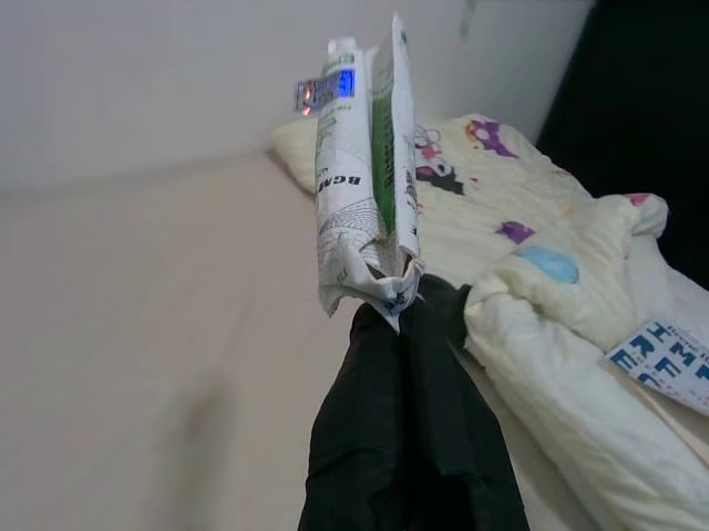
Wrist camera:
(1) Check: the long white wrapper @ (361, 166) nearer than 30 centimetres to camera?
(A) Yes
(B) No
Solution: A
(2) Which is at a greater distance from the camera, pixel (369, 228) or pixel (234, 471)?
(A) pixel (369, 228)
(B) pixel (234, 471)
Solution: B
(3) camera to pixel (150, 345) distance pls
(A) 52.8 centimetres
(B) 102.8 centimetres
(C) 200.4 centimetres
Solution: A
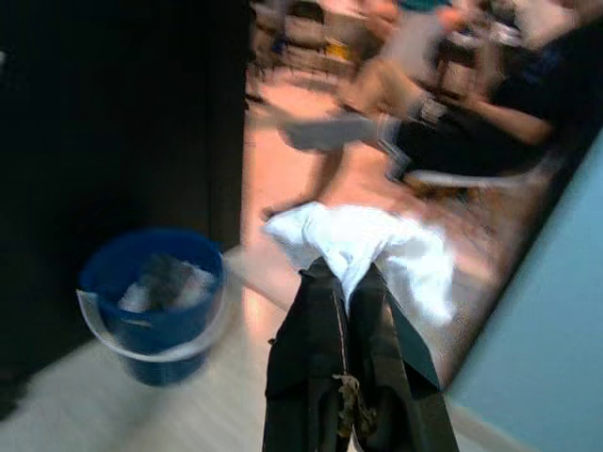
(4) Check: the scrunched white tissue @ (363, 247) nearer than 20 centimetres to camera?
(A) No
(B) Yes
Solution: B
(5) Which is at a greater distance from the camera, pixel (348, 309) or pixel (173, 270)?
(A) pixel (173, 270)
(B) pixel (348, 309)
Solution: A
(6) camera to pixel (166, 378) distance pls
(A) 415.8 centimetres
(B) 152.4 centimetres
(C) 92.3 centimetres
(D) 251.8 centimetres
Solution: C
